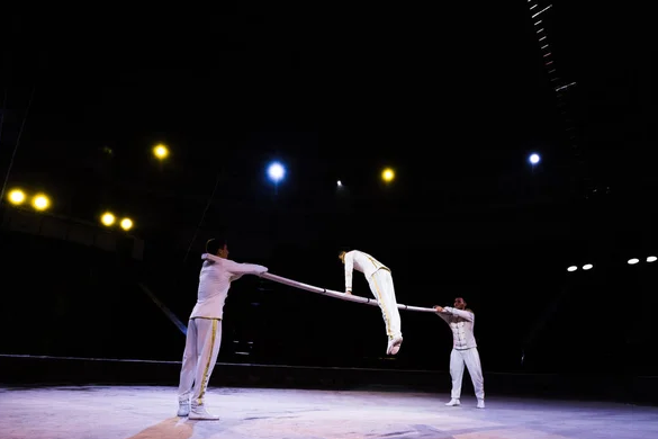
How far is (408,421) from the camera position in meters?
5.44

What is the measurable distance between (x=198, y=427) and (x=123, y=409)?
5.69 ft

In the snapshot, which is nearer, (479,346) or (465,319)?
(465,319)

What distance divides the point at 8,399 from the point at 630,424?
7882 millimetres

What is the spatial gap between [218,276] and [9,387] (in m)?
5.35

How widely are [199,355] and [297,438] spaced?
162 cm

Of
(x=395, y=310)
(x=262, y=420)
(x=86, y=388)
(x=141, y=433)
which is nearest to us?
(x=141, y=433)

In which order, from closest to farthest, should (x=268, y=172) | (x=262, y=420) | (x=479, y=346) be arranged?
(x=262, y=420)
(x=479, y=346)
(x=268, y=172)

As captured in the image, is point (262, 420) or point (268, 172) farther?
point (268, 172)

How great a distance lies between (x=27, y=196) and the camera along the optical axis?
46.8 ft

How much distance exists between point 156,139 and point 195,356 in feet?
42.7

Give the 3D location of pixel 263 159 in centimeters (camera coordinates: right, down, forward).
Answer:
(-246, -228, 1804)

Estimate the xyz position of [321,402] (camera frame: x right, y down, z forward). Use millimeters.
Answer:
(-127, 2973, 7749)

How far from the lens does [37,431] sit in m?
3.86

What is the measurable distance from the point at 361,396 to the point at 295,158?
10755mm

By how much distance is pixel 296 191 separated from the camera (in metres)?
18.9

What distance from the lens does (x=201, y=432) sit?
4081 millimetres

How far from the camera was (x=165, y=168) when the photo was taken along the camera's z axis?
1722 cm

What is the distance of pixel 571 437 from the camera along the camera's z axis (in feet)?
14.9

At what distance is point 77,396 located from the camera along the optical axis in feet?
22.5

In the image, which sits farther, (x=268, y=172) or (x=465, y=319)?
(x=268, y=172)

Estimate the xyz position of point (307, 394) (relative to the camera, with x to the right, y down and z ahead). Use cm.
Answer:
(-42, 347, 945)

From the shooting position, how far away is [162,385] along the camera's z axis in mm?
10021
